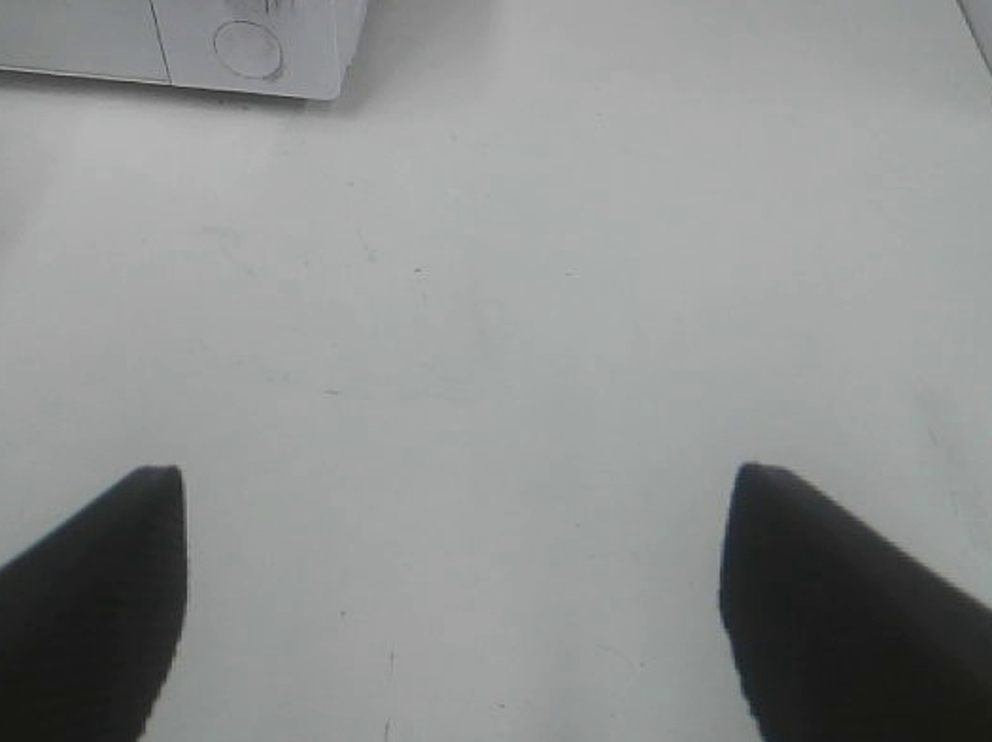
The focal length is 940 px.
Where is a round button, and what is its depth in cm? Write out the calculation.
Pixel: (246, 50)
Opposite edges: (216, 50), (280, 50)
Size in the image = 280 - 216 = 64 px
Physical size ≈ 3.4 cm
Depth = focal length × physical size / size in the image = 940 × 3.4 / 64 = 49.9 cm
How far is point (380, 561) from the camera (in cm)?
37.3
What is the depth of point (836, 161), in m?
0.537
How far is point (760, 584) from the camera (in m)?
0.110
